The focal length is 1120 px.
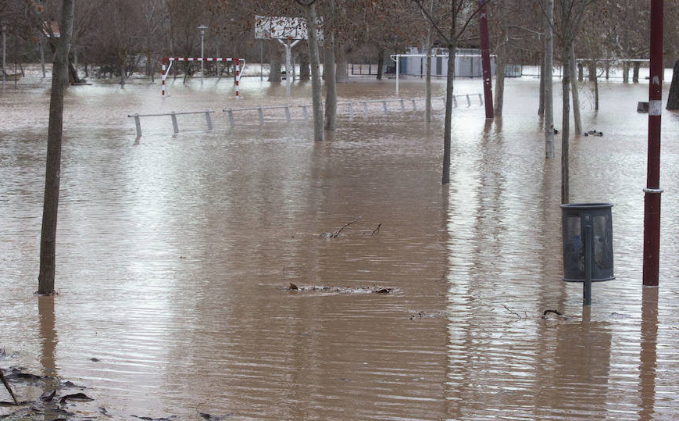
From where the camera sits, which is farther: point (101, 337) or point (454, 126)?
point (454, 126)

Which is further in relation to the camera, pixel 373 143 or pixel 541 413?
pixel 373 143

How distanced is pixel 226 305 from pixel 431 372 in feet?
8.63

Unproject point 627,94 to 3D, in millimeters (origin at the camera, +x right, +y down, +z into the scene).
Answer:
(15102, -6081, 59273)

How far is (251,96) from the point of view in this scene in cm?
5553

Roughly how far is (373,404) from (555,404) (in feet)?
3.37

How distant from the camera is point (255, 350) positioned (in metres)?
7.72

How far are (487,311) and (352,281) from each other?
1.70 metres

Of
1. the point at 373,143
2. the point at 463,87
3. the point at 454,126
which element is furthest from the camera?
the point at 463,87

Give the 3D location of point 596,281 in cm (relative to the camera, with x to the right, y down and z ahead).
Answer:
(211, 58, 930)

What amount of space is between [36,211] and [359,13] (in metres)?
25.4

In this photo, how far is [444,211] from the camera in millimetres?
15304

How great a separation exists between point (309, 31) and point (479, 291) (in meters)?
20.6

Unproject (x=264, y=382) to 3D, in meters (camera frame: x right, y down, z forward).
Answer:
(-0.46, 1.05, 6.90)

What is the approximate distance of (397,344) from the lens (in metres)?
7.85

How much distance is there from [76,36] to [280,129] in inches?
1469

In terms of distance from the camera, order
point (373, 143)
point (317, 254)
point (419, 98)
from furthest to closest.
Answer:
point (419, 98) → point (373, 143) → point (317, 254)

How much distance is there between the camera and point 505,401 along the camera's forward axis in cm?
649

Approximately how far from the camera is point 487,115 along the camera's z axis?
37.6 metres

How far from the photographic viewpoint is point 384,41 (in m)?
62.3

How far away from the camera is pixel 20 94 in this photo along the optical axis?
175ft

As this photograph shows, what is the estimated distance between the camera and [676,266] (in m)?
11.1
